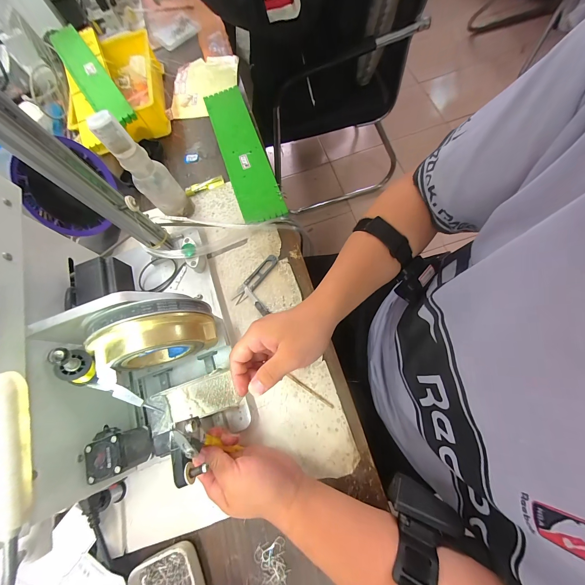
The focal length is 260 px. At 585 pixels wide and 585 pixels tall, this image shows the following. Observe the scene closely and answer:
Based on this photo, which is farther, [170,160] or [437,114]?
[437,114]

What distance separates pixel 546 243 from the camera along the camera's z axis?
0.190 meters

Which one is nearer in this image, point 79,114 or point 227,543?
point 227,543

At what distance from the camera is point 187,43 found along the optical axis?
644mm

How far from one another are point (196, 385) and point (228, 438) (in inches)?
3.90

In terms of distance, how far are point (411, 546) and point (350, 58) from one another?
3.121ft

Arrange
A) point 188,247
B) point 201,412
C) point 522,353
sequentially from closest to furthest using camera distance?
point 522,353 → point 201,412 → point 188,247

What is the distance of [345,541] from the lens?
0.260 metres

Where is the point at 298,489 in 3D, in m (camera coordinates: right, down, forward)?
(0.007, 0.213, 0.283)

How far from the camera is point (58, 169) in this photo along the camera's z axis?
264 millimetres

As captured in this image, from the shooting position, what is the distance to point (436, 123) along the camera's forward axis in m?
1.238

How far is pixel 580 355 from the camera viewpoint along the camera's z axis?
0.567 ft

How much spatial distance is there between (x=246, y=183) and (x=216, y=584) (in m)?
0.599

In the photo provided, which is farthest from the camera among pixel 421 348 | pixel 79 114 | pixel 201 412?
pixel 79 114

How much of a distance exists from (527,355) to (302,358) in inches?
7.49

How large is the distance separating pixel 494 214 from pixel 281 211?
0.315m

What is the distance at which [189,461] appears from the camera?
26.7 centimetres

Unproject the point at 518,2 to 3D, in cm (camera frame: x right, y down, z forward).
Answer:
(110.6, -141.9, 128.2)

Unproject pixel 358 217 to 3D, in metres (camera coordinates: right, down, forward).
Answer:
(0.294, -0.335, 1.171)

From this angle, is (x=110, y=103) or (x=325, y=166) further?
(x=325, y=166)

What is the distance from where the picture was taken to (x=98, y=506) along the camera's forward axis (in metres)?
0.341

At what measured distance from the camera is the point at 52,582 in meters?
0.335

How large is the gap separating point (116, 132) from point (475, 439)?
54.8 cm
